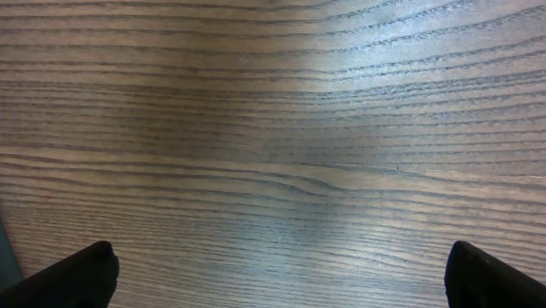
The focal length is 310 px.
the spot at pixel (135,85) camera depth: 6.6 inches
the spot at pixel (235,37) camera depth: 6.1 inches
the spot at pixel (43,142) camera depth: 7.2 inches
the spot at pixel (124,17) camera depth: 6.2 inches
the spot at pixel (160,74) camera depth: 6.5 inches
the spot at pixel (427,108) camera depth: 6.2 inches
